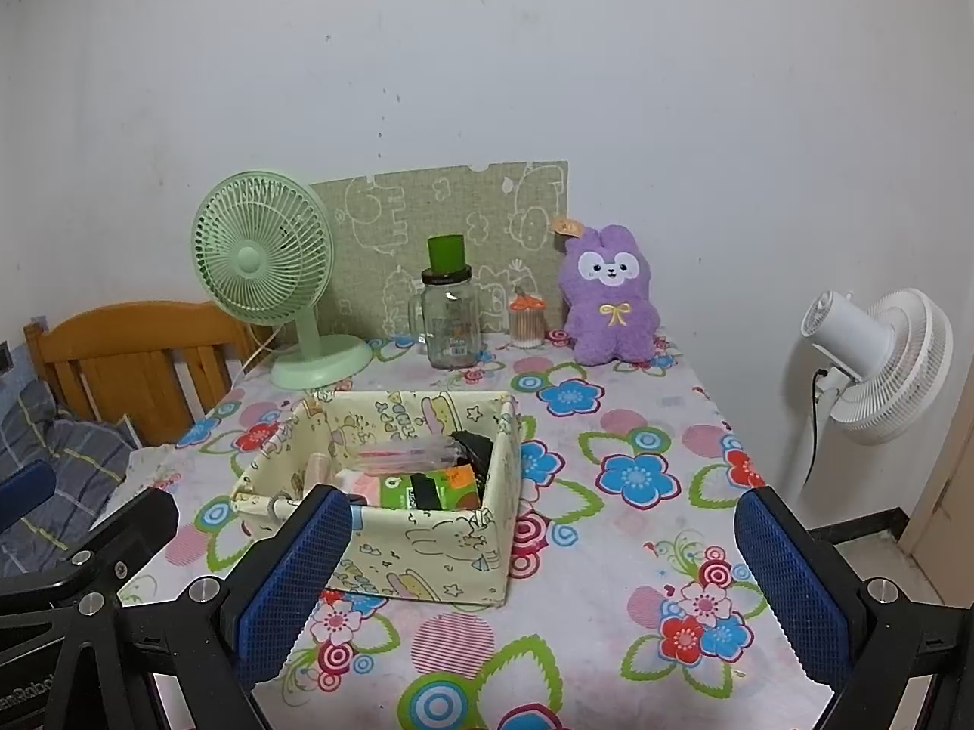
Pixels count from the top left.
**I need the width of the purple plush rabbit. I need it in centimeters. Number only.**
11.9

**What depth does the camera see the white fan at? I need it in centimeters. Number only.**
60.7

**Who is nearer to the camera, the purple plush rabbit or the cartoon-print fabric storage box?**
cartoon-print fabric storage box

